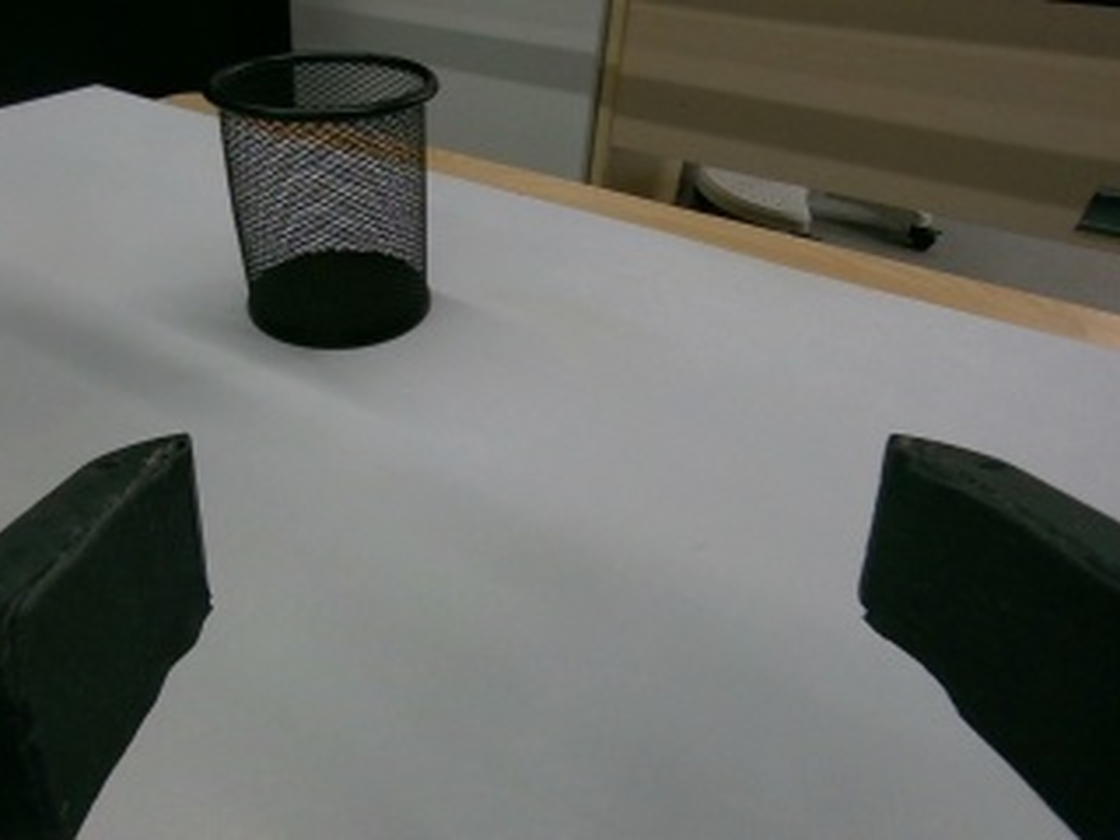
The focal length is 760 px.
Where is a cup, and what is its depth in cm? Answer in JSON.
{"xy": [344, 159], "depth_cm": 27.6}
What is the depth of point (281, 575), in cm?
22.2
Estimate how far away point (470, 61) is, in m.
1.535
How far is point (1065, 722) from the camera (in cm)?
7.0
